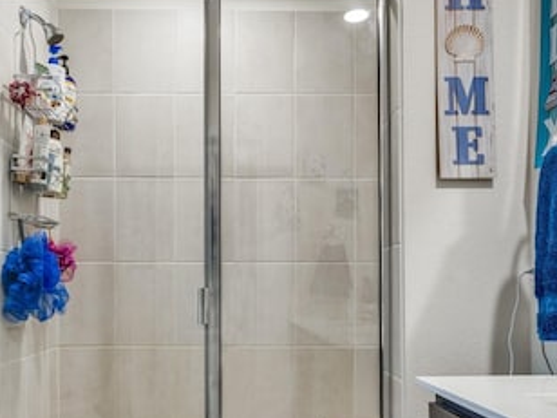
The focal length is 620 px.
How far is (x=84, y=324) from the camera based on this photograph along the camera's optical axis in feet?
6.16

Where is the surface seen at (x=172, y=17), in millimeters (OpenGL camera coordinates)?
(-321, 564, -1890)

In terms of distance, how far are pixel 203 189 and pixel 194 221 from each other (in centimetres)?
10

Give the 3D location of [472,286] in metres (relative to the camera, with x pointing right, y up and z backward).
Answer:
(0.50, -0.21, -1.62)

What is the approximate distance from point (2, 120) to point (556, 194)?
1489 mm

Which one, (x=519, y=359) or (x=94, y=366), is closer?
(x=519, y=359)

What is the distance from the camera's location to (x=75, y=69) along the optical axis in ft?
6.27

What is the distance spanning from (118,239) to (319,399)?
0.82 meters

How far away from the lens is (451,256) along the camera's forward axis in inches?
64.2

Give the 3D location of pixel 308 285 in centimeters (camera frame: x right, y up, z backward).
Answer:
(9, -24, -189)

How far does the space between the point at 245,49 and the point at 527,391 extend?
4.11 feet

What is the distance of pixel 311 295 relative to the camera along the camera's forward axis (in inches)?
74.5

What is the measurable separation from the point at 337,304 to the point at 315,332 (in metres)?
0.11

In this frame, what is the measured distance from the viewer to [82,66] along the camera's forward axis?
1915 millimetres

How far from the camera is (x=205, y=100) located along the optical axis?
1.88 meters

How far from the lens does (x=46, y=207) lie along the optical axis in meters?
1.89

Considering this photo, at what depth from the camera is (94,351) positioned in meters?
1.90

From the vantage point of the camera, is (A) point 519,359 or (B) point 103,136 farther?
(B) point 103,136

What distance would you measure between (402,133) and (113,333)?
1.06 metres

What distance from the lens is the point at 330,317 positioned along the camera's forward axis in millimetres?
1880
